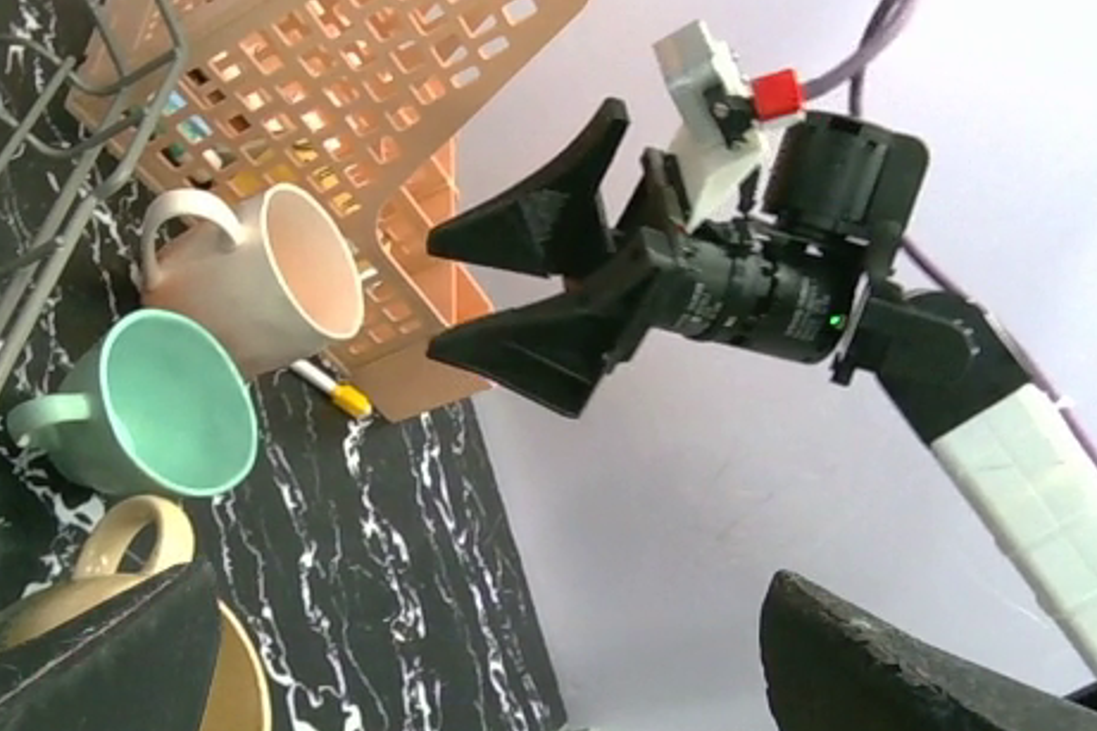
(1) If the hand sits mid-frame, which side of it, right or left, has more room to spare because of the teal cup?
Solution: right
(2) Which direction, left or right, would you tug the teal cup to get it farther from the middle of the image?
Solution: left
